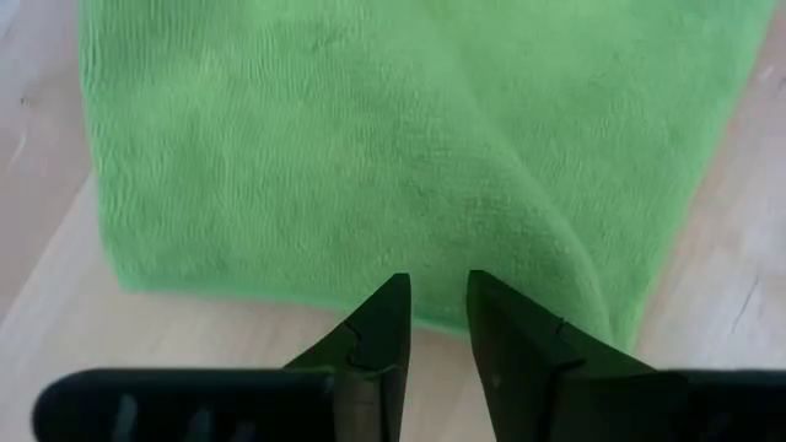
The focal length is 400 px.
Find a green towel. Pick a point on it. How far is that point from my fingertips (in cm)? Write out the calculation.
Where the fingertips would meet: at (433, 294), depth ≈ 11.0 cm
Green towel: at (342, 141), depth ≈ 12.2 cm
Ahead = object depth − fingertip depth = 12.2 − 11.0 = 1.2 cm
Right of the fingertips ≈ -2.7 cm
Down from the fingertips ≈ -4.4 cm
Distance = √(ahead² + right² + down²) = √(1.2² + (-2.7)² + (-4.4)²) = 5.3 cm
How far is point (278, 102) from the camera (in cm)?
12.2
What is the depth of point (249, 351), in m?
0.125
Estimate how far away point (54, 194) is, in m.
0.127
